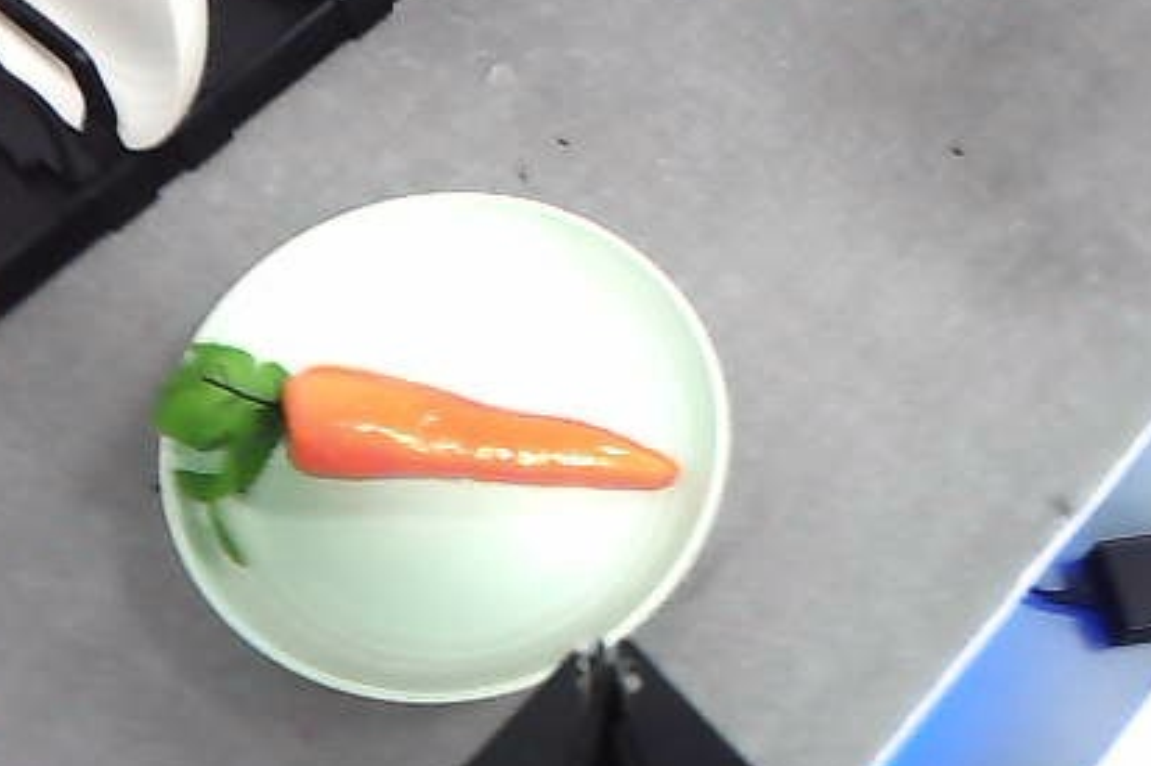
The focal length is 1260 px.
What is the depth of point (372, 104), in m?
0.549
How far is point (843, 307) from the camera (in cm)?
50.1
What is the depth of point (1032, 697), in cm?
119.6
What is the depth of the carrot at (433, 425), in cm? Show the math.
True size ≈ 11.8 cm
Opposite edges: (284, 420), (615, 433)
Size in the image = √((615 − 284)² + (433 − 420)²) = 331 px
Depth = focal length × true size ÷ size in the image = 1260 × 11.8 ÷ 331 = 44.9 cm
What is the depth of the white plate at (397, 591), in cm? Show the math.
True size ≈ 19.4 cm
Opposite edges: (375, 695), (521, 201)
Size in the image = √((521 − 375)² + (695 − 201)²) = 515 px
Depth = focal length × true size ÷ size in the image = 1260 × 19.4 ÷ 515 = 47.5 cm
